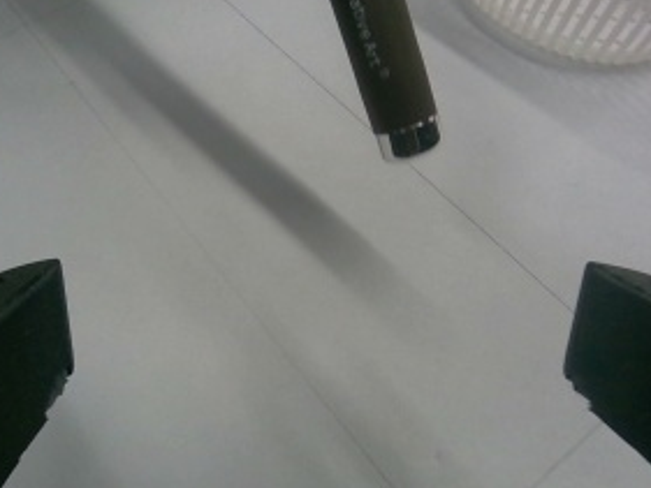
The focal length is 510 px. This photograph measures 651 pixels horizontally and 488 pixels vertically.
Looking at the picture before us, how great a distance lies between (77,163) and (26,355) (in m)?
0.16

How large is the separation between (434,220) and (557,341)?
0.06 metres

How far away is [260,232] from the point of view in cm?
20.2

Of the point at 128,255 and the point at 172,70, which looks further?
the point at 172,70

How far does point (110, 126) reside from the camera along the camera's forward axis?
0.729 ft

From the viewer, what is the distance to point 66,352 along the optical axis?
8.4 cm

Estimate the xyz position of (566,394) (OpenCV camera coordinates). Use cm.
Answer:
(8.1, 5.1, 18.0)

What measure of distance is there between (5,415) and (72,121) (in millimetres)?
191

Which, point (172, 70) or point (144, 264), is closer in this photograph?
point (144, 264)

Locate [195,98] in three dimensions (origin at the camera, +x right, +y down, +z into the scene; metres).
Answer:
(-0.061, -0.069, 0.232)

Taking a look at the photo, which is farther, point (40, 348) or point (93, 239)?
point (93, 239)

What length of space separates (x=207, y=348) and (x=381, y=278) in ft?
0.23

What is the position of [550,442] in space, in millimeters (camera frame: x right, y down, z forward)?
(73, 65, 172)

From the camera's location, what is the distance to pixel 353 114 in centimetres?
23.2

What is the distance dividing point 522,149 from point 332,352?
0.406 ft

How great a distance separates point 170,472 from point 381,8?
0.501 feet

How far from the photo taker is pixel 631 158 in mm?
229

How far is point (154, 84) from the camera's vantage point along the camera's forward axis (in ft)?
0.77

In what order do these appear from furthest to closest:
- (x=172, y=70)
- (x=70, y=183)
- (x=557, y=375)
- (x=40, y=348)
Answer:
1. (x=172, y=70)
2. (x=70, y=183)
3. (x=557, y=375)
4. (x=40, y=348)

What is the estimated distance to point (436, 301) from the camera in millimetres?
193

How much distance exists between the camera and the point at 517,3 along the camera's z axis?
0.24 metres

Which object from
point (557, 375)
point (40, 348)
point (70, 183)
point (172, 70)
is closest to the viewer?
point (40, 348)

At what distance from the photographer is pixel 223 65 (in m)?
0.24
